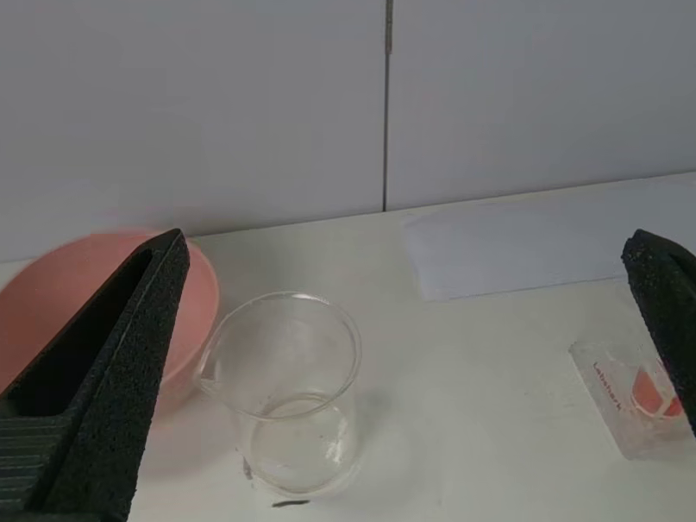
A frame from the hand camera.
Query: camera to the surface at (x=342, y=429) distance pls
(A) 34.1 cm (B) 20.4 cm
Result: (A) 34.1 cm
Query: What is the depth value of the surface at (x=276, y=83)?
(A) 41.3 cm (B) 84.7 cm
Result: (A) 41.3 cm
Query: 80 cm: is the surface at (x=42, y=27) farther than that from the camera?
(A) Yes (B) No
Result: (B) No
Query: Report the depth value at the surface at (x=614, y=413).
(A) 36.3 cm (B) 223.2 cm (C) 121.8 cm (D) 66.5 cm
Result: (A) 36.3 cm
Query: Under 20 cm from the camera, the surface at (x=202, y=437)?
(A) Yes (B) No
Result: (B) No
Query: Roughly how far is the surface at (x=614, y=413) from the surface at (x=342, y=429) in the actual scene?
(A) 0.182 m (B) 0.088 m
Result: (A) 0.182 m
